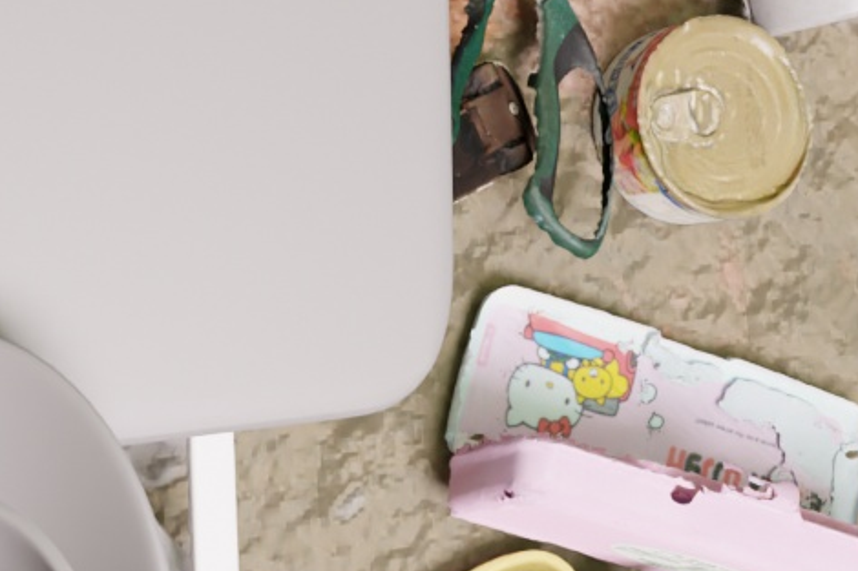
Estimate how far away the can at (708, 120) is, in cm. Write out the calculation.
Endpoints: (708, 15), (708, 222)
Real size ≈ 8.7 cm
Size in pixels = 222 − 15 = 207 px
Focal length ≈ 1680 px
Depth = focal length × real size ÷ size in pixels = 1680 × 8.7 ÷ 207 = 70.6 cm
